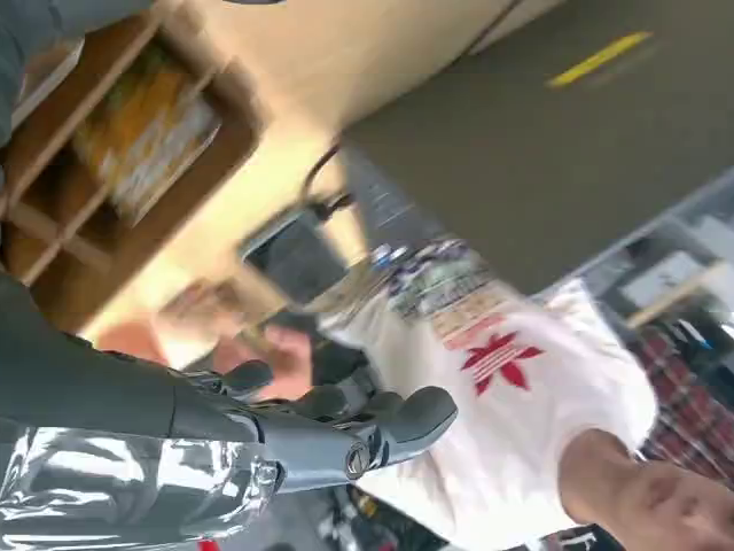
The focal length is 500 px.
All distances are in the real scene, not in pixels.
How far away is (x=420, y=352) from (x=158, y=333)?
53.7 centimetres

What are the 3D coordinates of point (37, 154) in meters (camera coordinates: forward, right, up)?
(0.197, -0.138, 0.051)

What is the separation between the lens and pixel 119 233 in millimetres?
244

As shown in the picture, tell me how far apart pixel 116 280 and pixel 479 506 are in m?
0.758

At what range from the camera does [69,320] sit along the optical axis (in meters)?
0.253

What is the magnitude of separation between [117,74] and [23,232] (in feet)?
0.291

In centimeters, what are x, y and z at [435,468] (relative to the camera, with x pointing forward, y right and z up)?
(85.6, 11.5, -33.2)

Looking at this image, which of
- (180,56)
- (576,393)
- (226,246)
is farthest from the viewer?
(576,393)

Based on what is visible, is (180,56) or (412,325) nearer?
(180,56)

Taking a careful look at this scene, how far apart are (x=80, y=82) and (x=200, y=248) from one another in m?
0.263

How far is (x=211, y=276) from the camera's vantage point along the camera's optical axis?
1.607ft

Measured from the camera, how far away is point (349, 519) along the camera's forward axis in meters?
2.105

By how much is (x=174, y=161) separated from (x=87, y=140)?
0.134 ft

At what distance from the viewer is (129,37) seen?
0.609ft

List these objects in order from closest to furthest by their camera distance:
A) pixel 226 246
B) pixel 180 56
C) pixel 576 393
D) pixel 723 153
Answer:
pixel 180 56
pixel 723 153
pixel 226 246
pixel 576 393

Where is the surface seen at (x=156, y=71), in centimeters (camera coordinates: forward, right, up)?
(20.0, -8.8, 8.5)

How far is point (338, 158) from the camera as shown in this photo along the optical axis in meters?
0.459

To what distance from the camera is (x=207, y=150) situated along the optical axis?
8.82 inches

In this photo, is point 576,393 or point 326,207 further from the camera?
point 576,393

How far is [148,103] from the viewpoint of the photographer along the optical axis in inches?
7.79

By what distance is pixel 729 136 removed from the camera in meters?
0.294

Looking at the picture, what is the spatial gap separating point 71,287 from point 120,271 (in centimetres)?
3.6
